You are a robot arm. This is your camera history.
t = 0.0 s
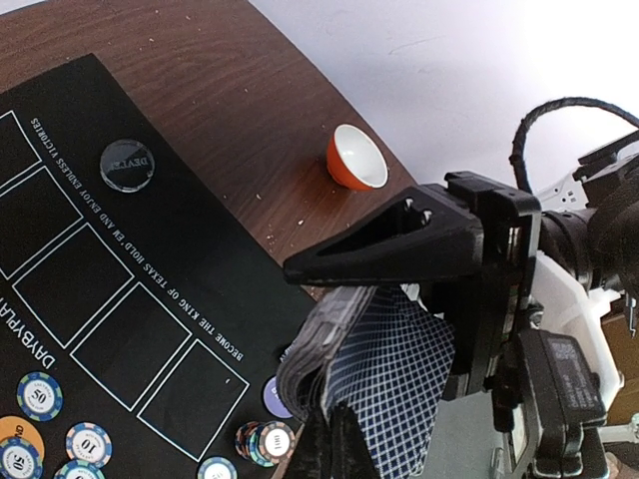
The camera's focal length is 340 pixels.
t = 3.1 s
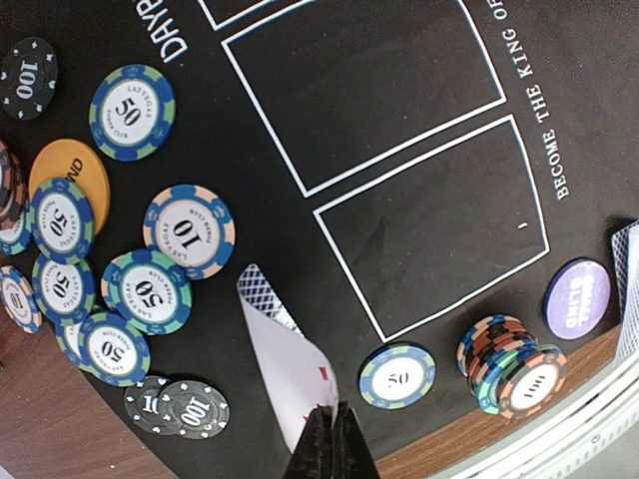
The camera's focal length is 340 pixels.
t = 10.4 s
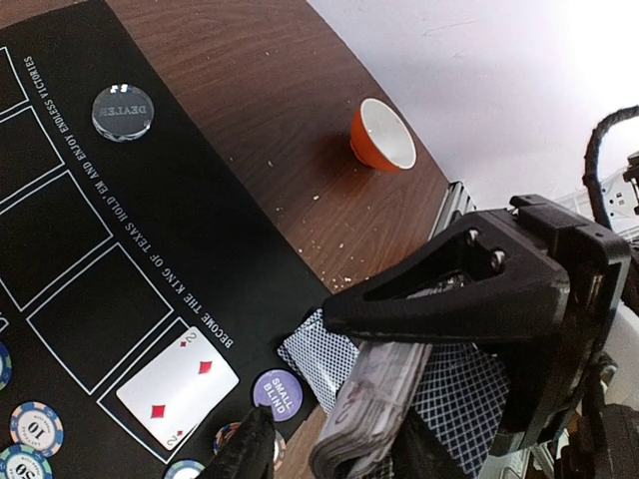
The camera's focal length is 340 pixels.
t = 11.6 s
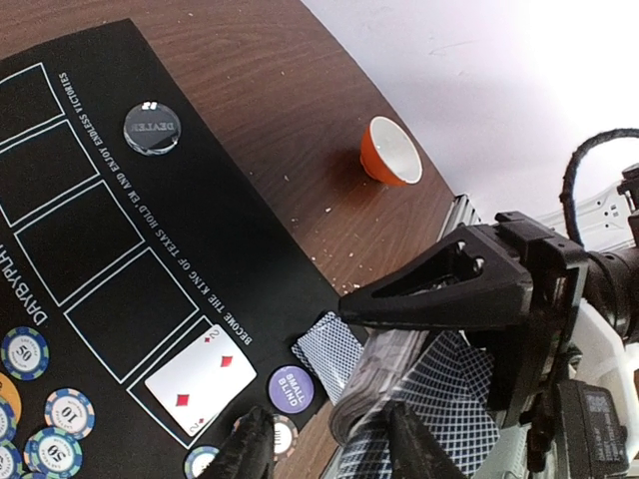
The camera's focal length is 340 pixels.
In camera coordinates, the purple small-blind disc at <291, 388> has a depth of 301 mm.
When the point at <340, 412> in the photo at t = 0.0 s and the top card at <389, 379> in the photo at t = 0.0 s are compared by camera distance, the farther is the top card at <389, 379> in the photo at t = 0.0 s.
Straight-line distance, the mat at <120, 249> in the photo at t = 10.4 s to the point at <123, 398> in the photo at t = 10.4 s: 113 mm.
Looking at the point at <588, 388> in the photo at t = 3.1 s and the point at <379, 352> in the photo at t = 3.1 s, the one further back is the point at <588, 388> in the photo at t = 3.1 s.
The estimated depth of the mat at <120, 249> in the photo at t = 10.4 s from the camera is 228 mm.
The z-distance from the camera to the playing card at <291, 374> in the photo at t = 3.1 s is 109 mm.
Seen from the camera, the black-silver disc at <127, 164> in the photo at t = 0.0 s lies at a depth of 300 mm.
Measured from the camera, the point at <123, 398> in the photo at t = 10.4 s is 195 mm away.
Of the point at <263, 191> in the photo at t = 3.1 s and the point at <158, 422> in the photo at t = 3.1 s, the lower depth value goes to the point at <263, 191> in the photo at t = 3.1 s.
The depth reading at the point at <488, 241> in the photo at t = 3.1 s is 140 mm.
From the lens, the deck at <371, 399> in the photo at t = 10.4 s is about 80 mm away.
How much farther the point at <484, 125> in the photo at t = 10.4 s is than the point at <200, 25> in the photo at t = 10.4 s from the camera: 271 mm.
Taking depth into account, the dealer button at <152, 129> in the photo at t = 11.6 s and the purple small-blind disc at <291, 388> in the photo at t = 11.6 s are 288 mm apart.
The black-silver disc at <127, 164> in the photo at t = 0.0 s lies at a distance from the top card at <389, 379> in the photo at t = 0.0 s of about 326 mm.
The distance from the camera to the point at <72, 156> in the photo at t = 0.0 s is 261 mm.
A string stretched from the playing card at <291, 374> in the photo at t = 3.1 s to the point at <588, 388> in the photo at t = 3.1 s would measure 234 mm.
